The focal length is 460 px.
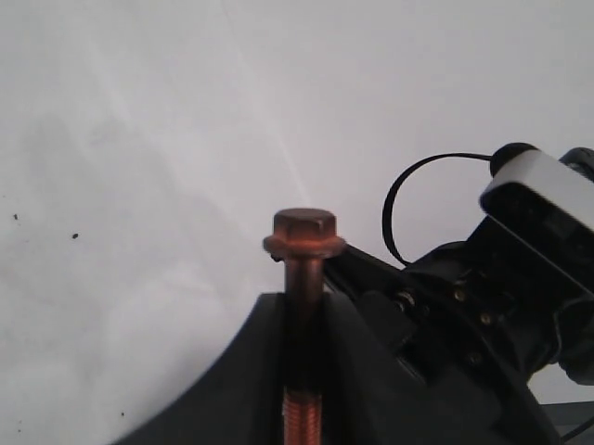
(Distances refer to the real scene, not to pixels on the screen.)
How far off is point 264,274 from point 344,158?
281 mm

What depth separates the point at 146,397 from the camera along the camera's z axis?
0.311 metres

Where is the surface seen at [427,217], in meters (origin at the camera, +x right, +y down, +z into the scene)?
(0.201, 0.023, 0.712)

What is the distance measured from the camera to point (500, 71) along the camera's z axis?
63.9 cm

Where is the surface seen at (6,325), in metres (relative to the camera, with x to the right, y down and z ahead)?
(-0.155, 0.065, 0.246)

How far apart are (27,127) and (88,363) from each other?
0.160m

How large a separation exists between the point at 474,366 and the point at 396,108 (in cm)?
56.2

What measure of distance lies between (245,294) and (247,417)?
0.417 m

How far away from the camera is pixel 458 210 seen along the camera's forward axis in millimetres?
696

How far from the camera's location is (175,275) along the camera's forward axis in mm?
386

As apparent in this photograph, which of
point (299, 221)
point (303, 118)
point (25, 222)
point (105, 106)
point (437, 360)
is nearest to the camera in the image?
point (299, 221)

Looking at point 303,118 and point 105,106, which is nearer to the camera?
point 105,106

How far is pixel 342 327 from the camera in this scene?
0.095m

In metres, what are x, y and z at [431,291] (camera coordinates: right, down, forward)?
(0.054, 0.036, 0.186)

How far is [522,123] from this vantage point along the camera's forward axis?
0.645m

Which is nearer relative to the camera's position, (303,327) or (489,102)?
(303,327)

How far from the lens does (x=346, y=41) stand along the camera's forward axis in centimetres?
68.8

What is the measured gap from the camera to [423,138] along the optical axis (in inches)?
27.10

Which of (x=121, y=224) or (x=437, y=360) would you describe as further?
(x=121, y=224)

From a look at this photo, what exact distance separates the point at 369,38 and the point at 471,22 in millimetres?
139

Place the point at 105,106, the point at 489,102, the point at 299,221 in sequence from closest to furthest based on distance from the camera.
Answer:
the point at 299,221 < the point at 105,106 < the point at 489,102

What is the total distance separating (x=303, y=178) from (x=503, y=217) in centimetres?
58.5

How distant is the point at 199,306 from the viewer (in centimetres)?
39.8
